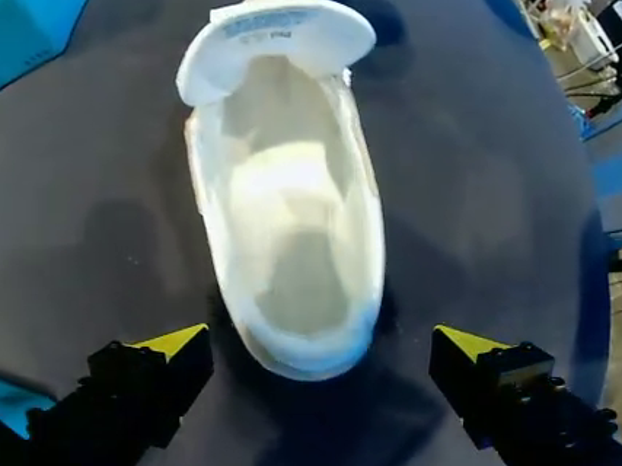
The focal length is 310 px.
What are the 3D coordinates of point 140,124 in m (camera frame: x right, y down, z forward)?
(-0.158, -0.097, 0.240)

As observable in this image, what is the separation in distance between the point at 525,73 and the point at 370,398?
38.9cm

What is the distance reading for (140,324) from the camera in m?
0.22

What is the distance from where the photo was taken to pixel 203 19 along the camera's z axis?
25.8 centimetres

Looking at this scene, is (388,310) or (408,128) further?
(408,128)

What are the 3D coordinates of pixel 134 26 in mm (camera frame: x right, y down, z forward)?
(-210, -234, 255)

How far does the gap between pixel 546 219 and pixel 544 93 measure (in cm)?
16.3

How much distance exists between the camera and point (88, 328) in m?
0.21

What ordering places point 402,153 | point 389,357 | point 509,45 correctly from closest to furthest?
point 389,357, point 402,153, point 509,45

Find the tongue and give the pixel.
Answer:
(277,41)

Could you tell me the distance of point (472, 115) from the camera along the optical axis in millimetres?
254

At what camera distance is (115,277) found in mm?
222

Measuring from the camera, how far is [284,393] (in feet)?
0.71

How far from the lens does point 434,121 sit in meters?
0.25

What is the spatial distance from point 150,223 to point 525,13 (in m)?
2.27

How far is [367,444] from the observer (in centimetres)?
21.3

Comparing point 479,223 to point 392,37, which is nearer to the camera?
point 479,223

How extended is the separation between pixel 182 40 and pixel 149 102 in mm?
80
